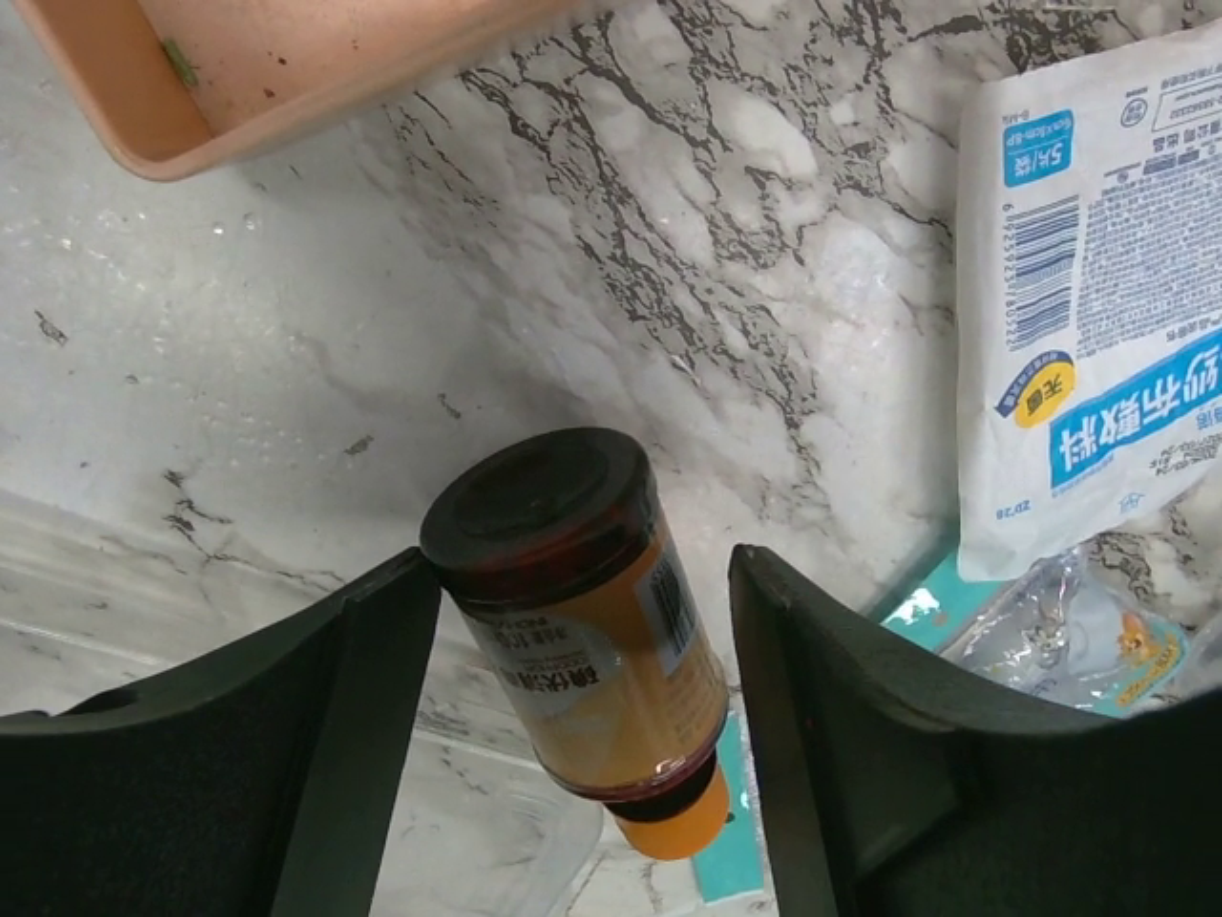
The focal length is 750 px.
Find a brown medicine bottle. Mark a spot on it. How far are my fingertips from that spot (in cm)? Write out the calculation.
Where the fingertips would meet: at (581, 561), depth: about 14.9 cm
Brown medicine bottle: at (548, 545), depth: about 12.2 cm
Ahead = object depth - fingertip depth = 12.2 - 14.9 = -2.7 cm
Right of the fingertips: about -0.4 cm
Down from the fingertips: about -0.6 cm
Distance = sqrt(ahead^2 + right^2 + down^2) = sqrt((-2.7)^2 + (-0.4)^2 + (-0.6)^2) = 2.8 cm
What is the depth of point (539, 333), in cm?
14.9
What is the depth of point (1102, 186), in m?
0.144
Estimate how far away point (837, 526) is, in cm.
18.6
